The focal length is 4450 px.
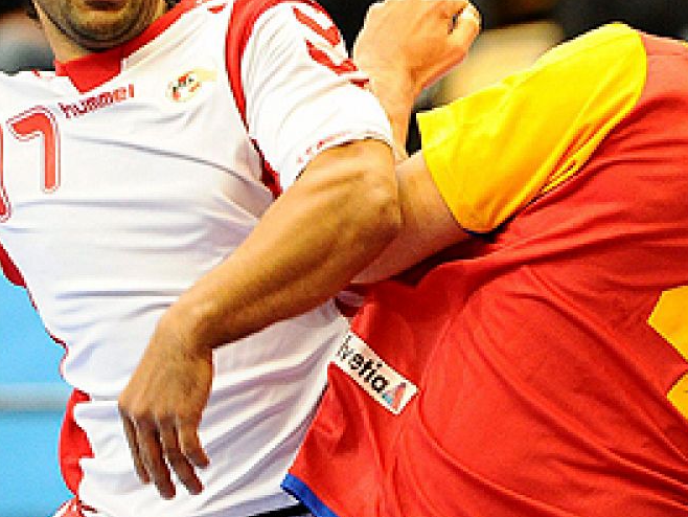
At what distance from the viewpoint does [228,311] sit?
22.2 ft

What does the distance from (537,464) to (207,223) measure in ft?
2.74

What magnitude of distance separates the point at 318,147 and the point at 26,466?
28.0 ft

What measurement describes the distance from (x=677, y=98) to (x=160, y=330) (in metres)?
0.92

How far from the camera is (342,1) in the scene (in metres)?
16.1

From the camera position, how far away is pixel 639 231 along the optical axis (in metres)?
7.00

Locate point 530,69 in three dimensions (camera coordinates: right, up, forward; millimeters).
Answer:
(305, 308, 7286)

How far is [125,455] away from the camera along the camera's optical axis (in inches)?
305

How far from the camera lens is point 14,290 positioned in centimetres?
1530

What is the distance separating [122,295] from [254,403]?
29cm

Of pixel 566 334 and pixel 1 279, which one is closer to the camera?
pixel 566 334

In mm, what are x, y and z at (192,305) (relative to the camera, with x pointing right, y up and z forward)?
(-230, -71, 6759)

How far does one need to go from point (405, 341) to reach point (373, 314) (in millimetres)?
159

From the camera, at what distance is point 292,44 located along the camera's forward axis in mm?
7452

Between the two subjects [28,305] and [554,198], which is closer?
[554,198]

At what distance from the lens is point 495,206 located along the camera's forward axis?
281 inches

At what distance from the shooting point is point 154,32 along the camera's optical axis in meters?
7.83

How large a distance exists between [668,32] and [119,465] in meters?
8.88

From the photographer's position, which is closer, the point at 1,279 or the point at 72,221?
the point at 72,221

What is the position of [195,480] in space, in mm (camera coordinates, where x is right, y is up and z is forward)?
(-232, -346, 6907)

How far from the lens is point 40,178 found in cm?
780
